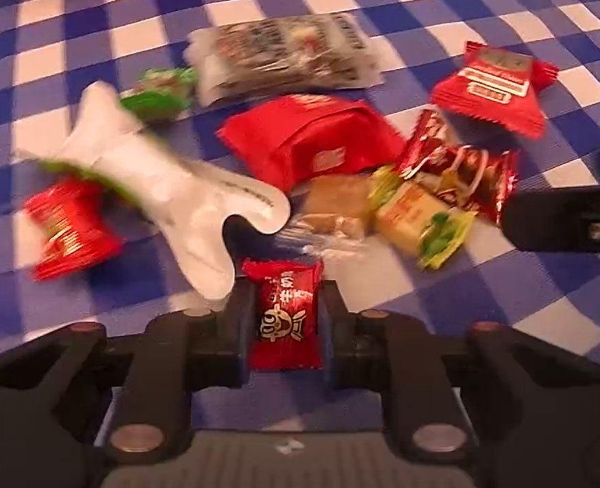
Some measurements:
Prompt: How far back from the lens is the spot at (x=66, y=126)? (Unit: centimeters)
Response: 21.8 centimeters

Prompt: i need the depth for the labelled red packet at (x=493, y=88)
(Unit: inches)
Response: 8.1 inches

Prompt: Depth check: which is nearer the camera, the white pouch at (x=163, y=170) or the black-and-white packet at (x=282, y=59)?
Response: The white pouch

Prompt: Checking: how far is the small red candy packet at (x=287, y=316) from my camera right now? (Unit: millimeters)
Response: 139 millimeters

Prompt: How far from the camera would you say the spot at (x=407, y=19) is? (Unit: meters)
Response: 0.271 meters

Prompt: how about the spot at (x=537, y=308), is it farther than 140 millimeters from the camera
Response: Yes

